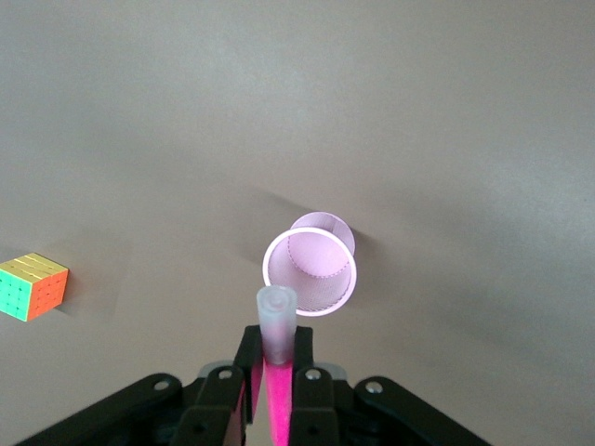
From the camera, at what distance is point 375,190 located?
409mm

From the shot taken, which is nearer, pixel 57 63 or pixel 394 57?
pixel 394 57

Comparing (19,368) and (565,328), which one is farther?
(19,368)

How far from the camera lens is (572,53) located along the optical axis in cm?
34.6

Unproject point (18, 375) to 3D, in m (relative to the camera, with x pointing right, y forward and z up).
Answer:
(-0.451, 0.572, -0.238)

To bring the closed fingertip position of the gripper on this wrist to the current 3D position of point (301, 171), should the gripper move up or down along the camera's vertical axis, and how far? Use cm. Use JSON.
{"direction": "up", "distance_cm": 12.7}

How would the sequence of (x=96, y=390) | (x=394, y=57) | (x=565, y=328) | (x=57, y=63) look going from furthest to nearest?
(x=96, y=390)
(x=57, y=63)
(x=565, y=328)
(x=394, y=57)

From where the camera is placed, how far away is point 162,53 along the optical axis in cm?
41.6

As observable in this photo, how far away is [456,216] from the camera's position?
40.0 cm

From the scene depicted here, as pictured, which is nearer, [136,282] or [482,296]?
[482,296]

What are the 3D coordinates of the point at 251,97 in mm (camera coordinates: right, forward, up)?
(-55, 410, 148)

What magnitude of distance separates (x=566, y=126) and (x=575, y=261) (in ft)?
0.48

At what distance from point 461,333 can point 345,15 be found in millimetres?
382

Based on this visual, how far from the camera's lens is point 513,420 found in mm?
443

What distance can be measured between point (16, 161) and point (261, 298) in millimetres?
518

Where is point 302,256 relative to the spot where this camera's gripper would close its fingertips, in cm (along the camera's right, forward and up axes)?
(1.3, 27.2, 2.6)

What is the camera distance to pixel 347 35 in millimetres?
378

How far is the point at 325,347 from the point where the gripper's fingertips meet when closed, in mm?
318

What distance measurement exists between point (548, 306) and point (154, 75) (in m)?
0.53

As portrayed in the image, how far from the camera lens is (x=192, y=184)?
446mm

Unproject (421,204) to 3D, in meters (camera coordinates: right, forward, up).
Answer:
(0.136, 0.404, 0.025)

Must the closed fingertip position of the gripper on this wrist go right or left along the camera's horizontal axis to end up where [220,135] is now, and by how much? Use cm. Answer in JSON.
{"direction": "left", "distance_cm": 8.3}

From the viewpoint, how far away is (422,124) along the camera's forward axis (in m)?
0.39

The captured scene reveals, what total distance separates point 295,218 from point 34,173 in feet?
1.18

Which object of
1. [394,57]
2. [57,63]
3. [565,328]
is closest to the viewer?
[394,57]

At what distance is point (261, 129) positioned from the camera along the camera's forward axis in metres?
0.42

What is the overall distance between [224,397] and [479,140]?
373 millimetres
